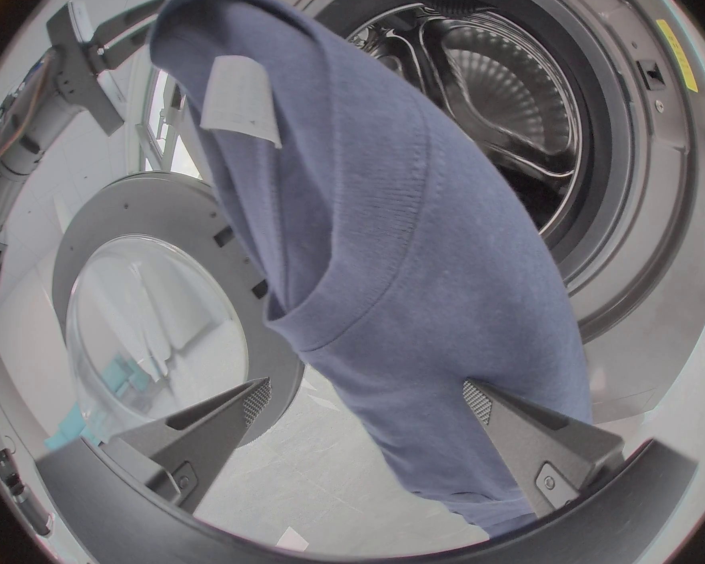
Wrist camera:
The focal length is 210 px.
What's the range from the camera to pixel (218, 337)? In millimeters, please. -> 226 millimeters
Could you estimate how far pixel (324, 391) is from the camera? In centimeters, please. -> 63.5 centimeters
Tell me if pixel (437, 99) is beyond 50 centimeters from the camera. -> No
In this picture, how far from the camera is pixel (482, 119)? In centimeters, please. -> 25.8 centimeters
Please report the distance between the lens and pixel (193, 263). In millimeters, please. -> 211 millimeters
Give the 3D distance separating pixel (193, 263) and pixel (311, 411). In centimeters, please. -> 56.9 centimeters
